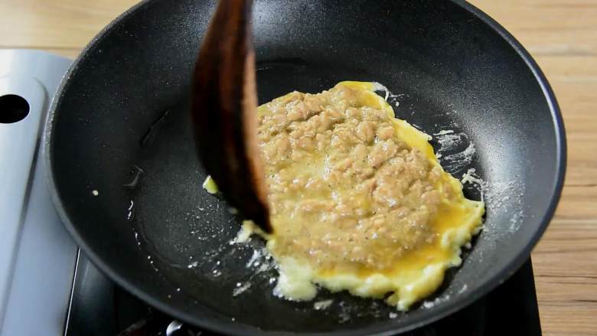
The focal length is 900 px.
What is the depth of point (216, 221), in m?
0.506
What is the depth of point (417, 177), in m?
0.508
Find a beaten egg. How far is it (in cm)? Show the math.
Location: (358, 198)
Opposite edges: (271, 102), (436, 288)
Size in pixels = √((436 − 271)² + (288 − 102)²) = 249 px
True size ≈ 13.8 cm
Depth = focal length × true size / size in pixels = 900 × 13.8 / 249 = 49.9 cm
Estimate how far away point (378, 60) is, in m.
0.581
